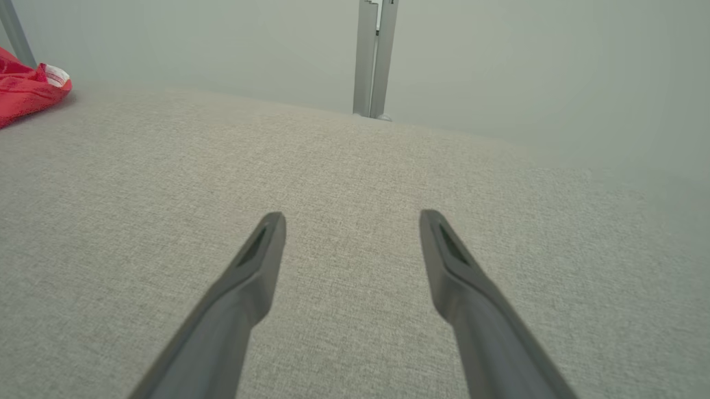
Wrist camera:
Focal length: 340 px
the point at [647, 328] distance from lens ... 0.212 m
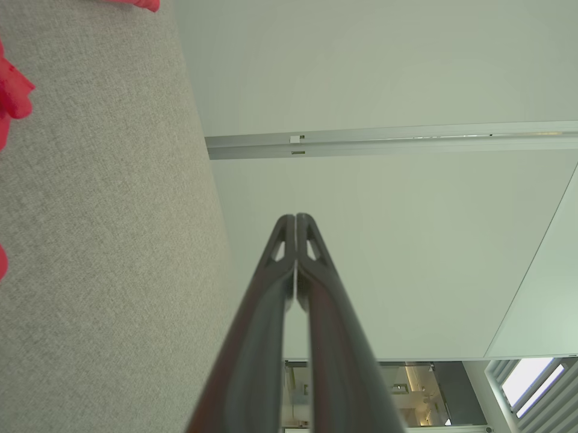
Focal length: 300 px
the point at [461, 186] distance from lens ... 0.798 m
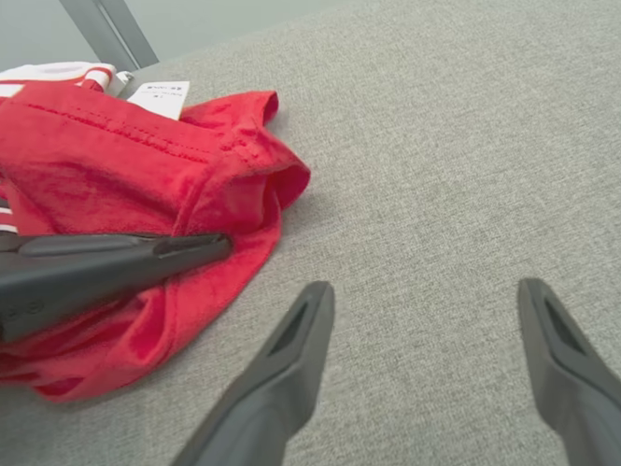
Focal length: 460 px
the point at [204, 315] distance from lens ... 0.188 m
